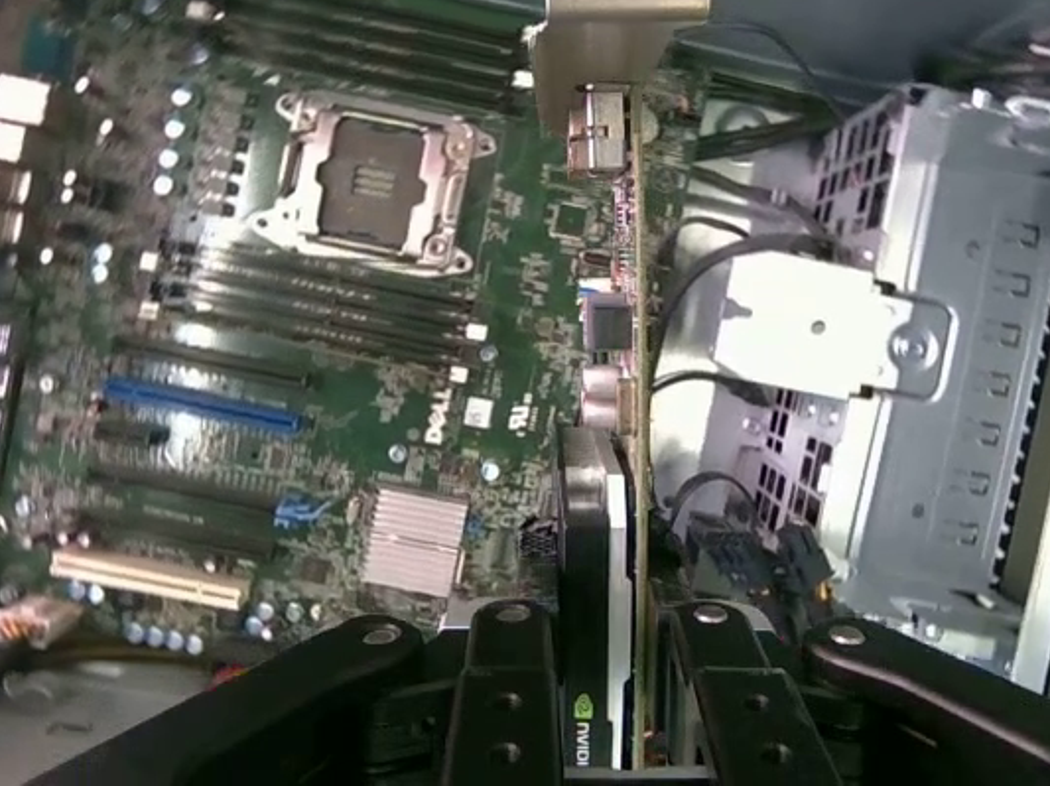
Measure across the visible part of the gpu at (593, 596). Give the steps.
Physical span ≈ 1.2 cm
Endpoints: (558, 596), (631, 596)
Span in the image = 631 − 558 = 73 px
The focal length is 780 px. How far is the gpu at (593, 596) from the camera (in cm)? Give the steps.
Distance = focal length × physical span ÷ span in the image = 780 × 1.2 ÷ 73 = 12.8 cm
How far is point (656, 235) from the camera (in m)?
0.364
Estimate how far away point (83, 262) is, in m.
0.356
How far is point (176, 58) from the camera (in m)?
0.356
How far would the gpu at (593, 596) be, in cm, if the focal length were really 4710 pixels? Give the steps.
Distance = focal length × physical span ÷ span in the image = 4710 × 1.2 ÷ 73 = 77.4 cm
